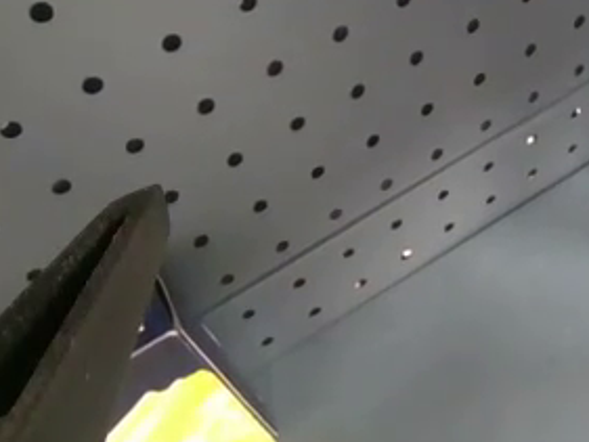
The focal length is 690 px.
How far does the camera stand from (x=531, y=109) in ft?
0.964

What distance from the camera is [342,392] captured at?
30.1cm

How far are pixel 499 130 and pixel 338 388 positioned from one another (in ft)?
0.438

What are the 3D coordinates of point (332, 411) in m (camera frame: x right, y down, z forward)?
(0.017, 0.083, 0.297)

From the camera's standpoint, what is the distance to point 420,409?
0.945ft

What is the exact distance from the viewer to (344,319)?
1.055ft

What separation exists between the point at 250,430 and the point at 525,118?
17.6 centimetres

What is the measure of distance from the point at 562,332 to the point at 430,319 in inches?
2.33

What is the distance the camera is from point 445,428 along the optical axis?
0.919 feet

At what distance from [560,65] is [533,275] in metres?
0.095

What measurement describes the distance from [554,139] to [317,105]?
0.133m

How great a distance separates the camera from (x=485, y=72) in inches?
10.52

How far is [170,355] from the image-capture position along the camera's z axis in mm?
220

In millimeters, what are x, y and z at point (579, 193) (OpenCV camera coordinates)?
(143, -14, 330)

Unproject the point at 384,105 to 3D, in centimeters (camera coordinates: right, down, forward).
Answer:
(3.5, -4.3, 25.6)

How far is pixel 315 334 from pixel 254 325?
1.34 inches

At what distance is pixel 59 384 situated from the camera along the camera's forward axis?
0.291 feet

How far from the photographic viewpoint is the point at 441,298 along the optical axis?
0.316 metres
